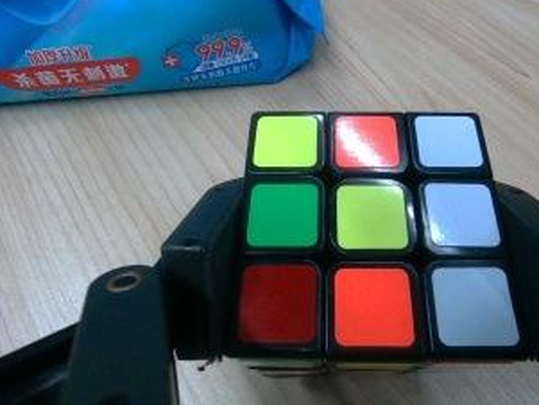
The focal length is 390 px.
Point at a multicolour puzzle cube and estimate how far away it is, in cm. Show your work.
Location: (373, 292)
Endpoints: (239, 244), (505, 244)
Span in pixels = 505 − 239 = 266 px
Real span ≈ 5.1 cm
Depth = focal length × real span ÷ span in pixels = 390 × 5.1 ÷ 266 = 7.5 cm
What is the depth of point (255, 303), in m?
0.070
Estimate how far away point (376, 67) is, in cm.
21.5
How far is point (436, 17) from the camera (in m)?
0.242
